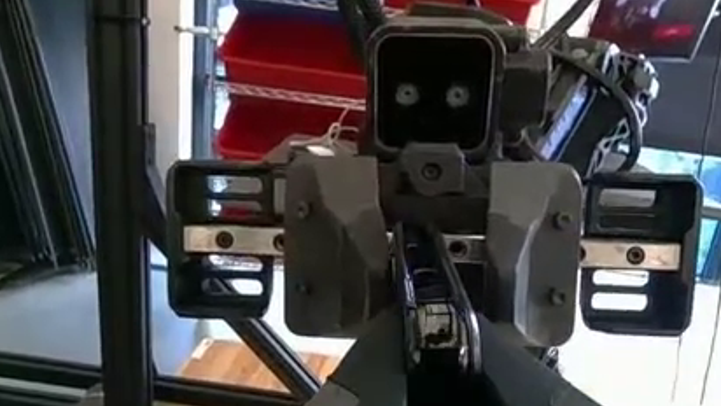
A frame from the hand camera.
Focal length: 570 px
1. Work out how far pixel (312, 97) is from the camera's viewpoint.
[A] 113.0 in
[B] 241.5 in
A
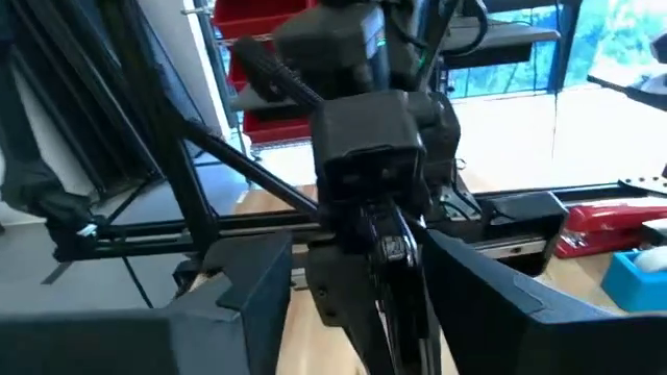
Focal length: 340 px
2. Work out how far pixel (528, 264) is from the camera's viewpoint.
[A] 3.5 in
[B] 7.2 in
B
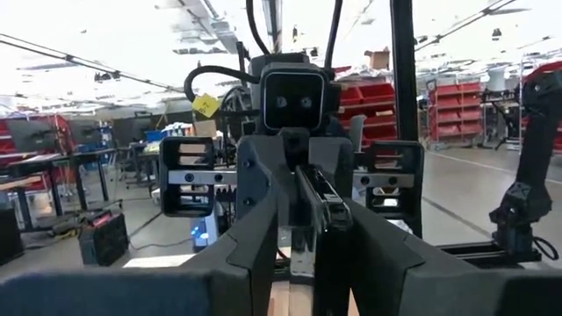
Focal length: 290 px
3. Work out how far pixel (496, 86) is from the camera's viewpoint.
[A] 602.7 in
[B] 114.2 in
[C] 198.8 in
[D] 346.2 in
C
